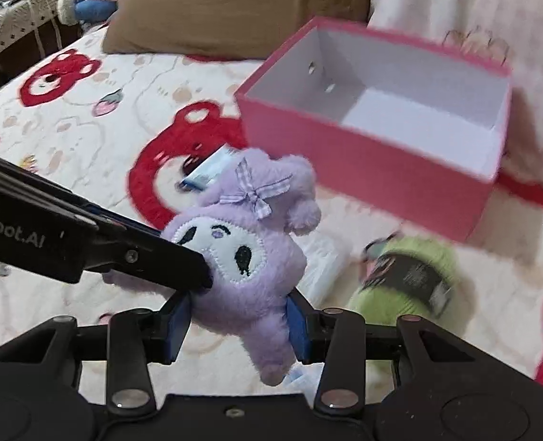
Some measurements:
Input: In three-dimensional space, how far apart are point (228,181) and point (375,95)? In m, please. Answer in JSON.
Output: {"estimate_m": 0.416}
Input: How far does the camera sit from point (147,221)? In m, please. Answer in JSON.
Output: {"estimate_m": 0.410}
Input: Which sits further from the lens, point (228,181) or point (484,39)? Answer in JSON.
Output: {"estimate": "point (484,39)"}
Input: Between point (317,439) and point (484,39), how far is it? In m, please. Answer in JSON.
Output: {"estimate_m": 0.490}
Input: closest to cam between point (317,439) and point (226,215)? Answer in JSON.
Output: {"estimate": "point (317,439)"}
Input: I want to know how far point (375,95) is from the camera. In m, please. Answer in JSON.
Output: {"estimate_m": 0.490}
